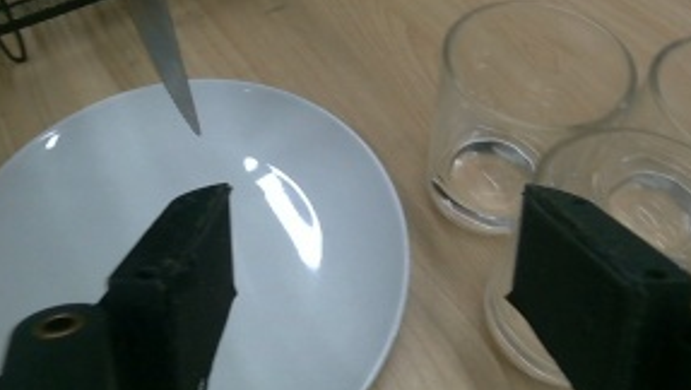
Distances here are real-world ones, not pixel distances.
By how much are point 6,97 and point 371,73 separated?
22.0cm

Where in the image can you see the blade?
[148,1]

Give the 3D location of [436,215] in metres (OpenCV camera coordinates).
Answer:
(0.045, 0.010, 0.261)

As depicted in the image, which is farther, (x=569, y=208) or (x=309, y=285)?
(x=309, y=285)

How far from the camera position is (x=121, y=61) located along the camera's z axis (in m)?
0.321

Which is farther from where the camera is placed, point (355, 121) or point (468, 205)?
point (355, 121)

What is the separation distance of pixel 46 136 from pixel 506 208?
224 millimetres

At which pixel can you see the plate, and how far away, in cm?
[66,287], 22.8 cm

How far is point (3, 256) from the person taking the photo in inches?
8.96

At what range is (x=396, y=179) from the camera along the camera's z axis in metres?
0.274

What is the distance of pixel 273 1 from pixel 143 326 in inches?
12.81

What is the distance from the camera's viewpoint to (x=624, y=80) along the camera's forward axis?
20.4 cm

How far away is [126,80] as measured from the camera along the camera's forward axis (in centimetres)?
31.2

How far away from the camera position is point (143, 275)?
0.228ft

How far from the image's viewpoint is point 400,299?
0.687 ft

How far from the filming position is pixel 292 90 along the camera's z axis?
30.9 centimetres

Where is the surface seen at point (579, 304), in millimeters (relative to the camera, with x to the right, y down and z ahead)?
(36, 17, 82)

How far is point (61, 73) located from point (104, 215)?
0.123m

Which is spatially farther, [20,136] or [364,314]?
[20,136]
